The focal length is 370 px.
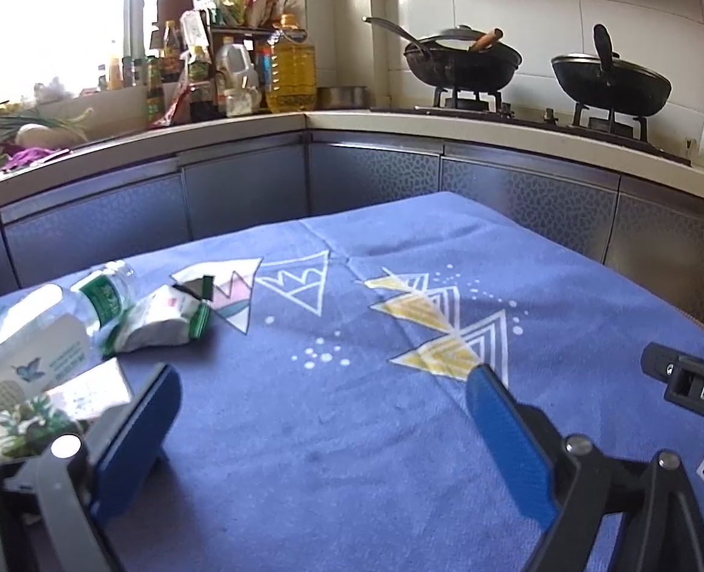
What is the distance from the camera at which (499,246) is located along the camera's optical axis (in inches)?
13.97

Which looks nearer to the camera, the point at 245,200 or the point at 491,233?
the point at 491,233

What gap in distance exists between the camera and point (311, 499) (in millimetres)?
149

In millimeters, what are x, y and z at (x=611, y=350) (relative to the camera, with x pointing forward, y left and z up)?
(222, -195, -49)

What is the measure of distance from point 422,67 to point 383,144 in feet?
0.816

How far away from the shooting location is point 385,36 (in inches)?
45.08

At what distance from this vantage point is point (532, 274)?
30.4 centimetres

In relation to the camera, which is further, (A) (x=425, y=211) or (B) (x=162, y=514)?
(A) (x=425, y=211)

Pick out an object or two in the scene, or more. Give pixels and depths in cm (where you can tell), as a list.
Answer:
- blue cloth (317, 463): 16.7 cm
- clear plastic bottle (36, 332)
- kitchen counter (377, 123): 77.1 cm
- leafy printed packet (30, 421): 11.1 cm

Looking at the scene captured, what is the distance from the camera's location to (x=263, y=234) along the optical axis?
0.401 m

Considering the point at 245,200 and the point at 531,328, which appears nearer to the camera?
the point at 531,328

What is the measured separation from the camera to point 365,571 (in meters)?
0.119

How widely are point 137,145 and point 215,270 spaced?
1.469 feet

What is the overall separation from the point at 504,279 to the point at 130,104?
3.887 feet

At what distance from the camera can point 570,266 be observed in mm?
315

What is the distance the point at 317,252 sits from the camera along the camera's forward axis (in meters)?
0.347

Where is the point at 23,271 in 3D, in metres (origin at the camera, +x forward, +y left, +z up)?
(0.443, 0.559, 0.020)

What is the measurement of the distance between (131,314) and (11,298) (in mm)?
228
